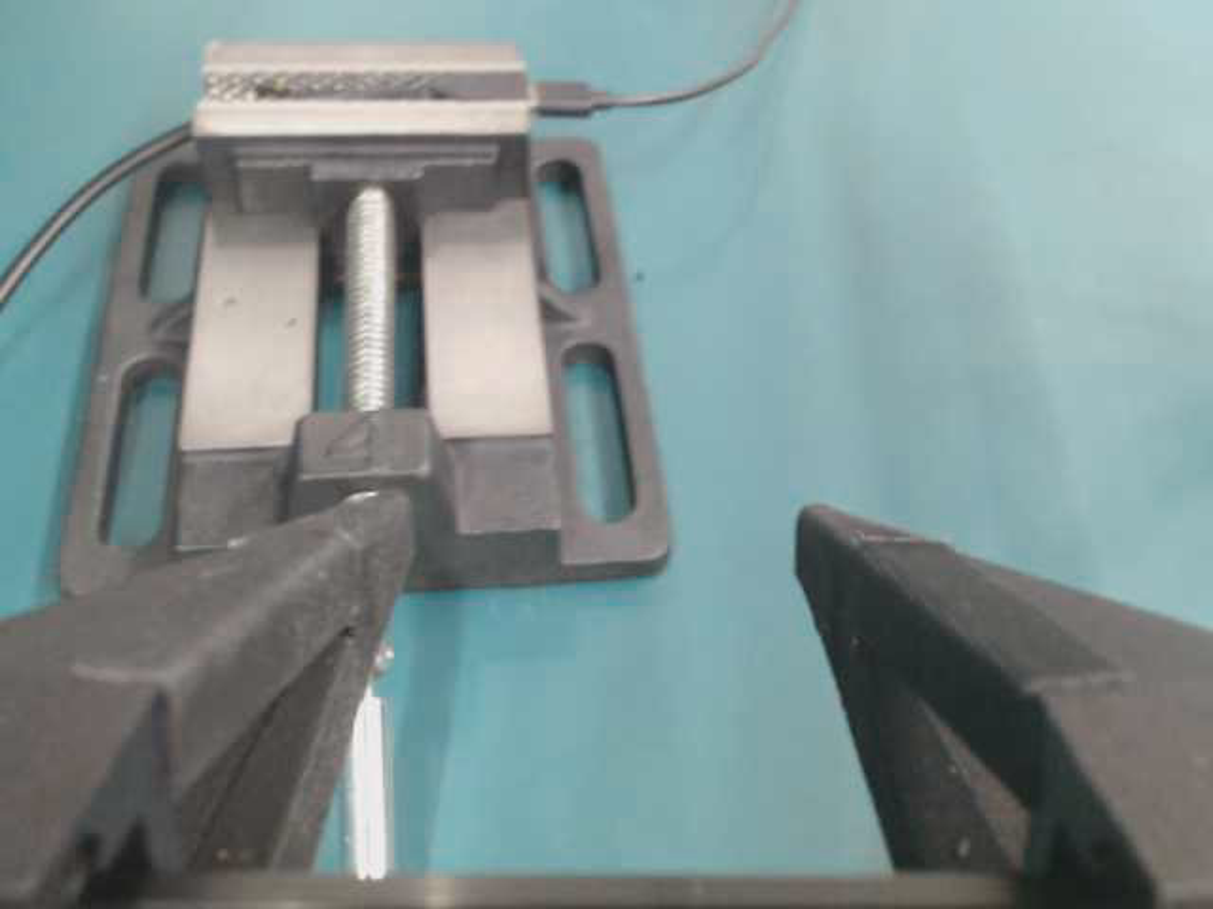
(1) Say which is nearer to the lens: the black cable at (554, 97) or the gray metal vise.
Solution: The gray metal vise
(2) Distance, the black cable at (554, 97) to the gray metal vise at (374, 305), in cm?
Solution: 10.7 cm
